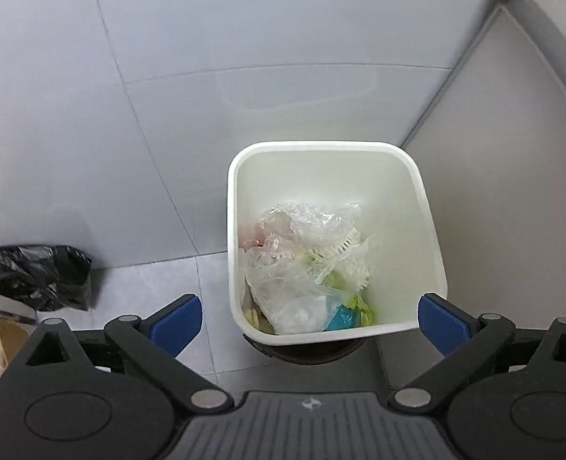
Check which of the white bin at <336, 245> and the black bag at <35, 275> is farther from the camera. Farther: the black bag
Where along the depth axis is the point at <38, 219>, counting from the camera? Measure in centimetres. Estimated at 47.4cm.
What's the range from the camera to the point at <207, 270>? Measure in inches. Around 31.9in.
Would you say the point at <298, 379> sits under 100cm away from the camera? Yes.
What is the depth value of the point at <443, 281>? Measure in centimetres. I'd estimate 31.8cm.
